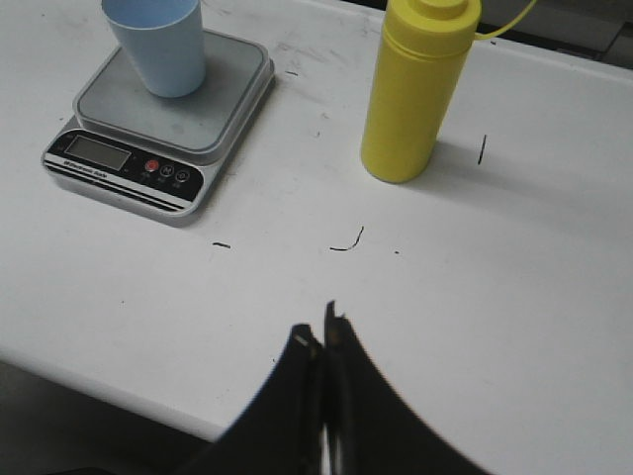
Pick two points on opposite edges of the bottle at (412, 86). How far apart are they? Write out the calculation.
True span ≈ 5.7 cm
Opposite edges: (374, 79), (451, 94)
Apparent span = √((451 - 374)² + (94 - 79)²) = 78 px
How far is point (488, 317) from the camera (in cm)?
38.8
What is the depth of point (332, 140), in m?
0.475
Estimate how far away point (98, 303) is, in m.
0.382
